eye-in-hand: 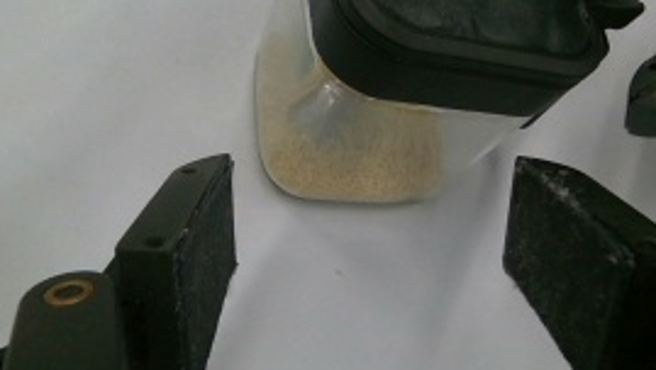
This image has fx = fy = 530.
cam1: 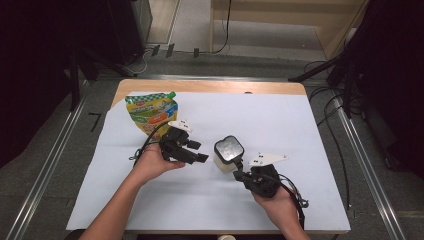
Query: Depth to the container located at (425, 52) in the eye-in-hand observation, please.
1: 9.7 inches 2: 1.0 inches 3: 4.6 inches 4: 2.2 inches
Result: 3: 4.6 inches
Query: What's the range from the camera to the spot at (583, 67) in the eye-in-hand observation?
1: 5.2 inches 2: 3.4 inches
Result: 1: 5.2 inches
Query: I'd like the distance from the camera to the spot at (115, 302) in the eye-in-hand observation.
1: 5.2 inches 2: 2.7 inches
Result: 2: 2.7 inches
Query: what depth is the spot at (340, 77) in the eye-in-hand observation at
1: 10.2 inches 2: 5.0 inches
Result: 2: 5.0 inches
